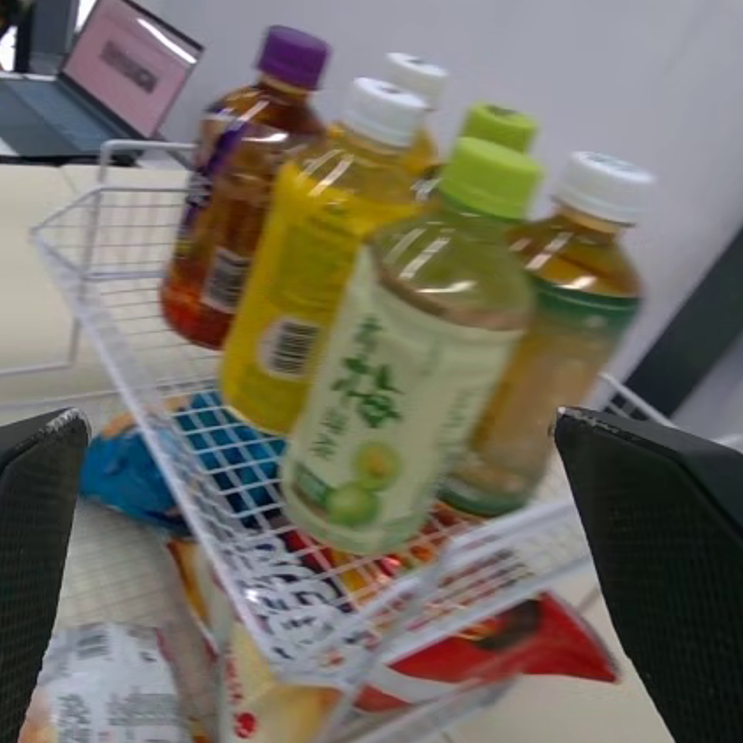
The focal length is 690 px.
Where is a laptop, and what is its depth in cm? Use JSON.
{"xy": [125, 67], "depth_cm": 123.6}
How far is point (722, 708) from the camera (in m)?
0.068
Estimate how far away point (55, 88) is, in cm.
131.3
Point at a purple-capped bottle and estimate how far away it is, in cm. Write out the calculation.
Location: (252, 129)
Endpoints: (169, 321), (306, 33)
Apparent size = sqrt((306 - 169)^2 + (321 - 33)^2) = 319 px
Actual size: about 14.4 cm
Depth = focal length * actual size / apparent size = 690 * 14.4 / 319 = 31.1 cm
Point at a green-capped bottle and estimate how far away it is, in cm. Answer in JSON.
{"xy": [432, 319], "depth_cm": 20.5}
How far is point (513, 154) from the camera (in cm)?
20.7
